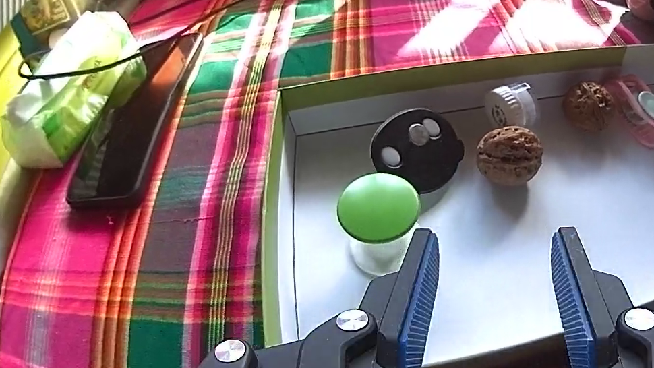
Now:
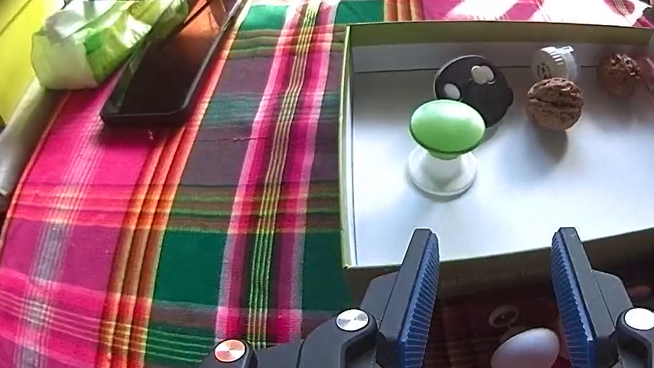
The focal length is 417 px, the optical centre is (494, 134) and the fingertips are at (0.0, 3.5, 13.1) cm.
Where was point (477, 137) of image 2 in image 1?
[411, 216]
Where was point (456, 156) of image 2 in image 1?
[389, 241]
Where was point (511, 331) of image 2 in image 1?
out of view
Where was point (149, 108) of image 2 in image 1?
[107, 190]
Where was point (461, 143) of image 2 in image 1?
[391, 228]
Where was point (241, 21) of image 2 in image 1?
[191, 83]
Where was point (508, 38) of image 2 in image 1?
[460, 80]
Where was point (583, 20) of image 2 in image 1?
[547, 43]
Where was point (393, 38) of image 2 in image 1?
[330, 96]
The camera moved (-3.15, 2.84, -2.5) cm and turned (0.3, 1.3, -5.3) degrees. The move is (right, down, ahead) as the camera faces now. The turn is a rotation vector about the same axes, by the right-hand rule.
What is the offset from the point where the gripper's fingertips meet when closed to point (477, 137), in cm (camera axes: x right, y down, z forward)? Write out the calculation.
Same point in image 1: (411, 216)
Lens distortion: small
Corrected for the turn = (411, 216) rotated by (-0.3, -1.3, 5.3) degrees = (394, 210)
Shift in x = 394 - 477 = -83 px
Pixels from centre = 394 - 494 = -100 px
Depth = (focal length × move right - pixels from centre × move ahead) / shift = (417 × (-3.15) - (-100) × (-2.5)) / (-83) = (-1313.55 - 250) / (-83) = -1563.55 / (-83) = 18.8 cm
Right of the camera = (x - centre x) × depth / focal length = (477 - 494) × 18.8 / 417 = -0.8 cm
Down from the camera = (y - centre y) × depth / focal length = (137 - 134) × 18.8 / 417 = 0.1 cm
From the fingertips = (right, down, depth) - fingertips = (-0.8, 0.1, 18.8) - (0.0, 3.5, 13.1) = (-0.8, -3.4, 5.7) cm
If I closed now, would that point be between the fingertips? no
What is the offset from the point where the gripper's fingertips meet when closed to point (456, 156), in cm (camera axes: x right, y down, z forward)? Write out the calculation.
Same point in image 1: (389, 241)
Lens distortion: small
Corrected for the turn = (389, 241) rotated by (-0.3, -1.3, 5.3) degrees = (369, 233)
Shift in x = 369 - 456 = -87 px
Pixels from centre = 369 - 494 = -125 px
Depth = (focal length × move right - pixels from centre × move ahead) / shift = (417 × (-3.15) - (-125) × (-2.5)) / (-87) = (-1313.55 - 312.5) / (-87) = -1626.05 / (-87) = 18.7 cm
Right of the camera = (x - centre x) × depth / focal length = (456 - 494) × 18.7 / 417 = -1.7 cm
Down from the camera = (y - centre y) × depth / focal length = (156 - 134) × 18.7 / 417 = 1.0 cm
From the fingertips = (right, down, depth) - fingertips = (-1.7, 1.0, 18.7) - (0.0, 3.5, 13.1) = (-1.7, -2.5, 5.6) cm
If I closed now, would that point be between the fingertips? no
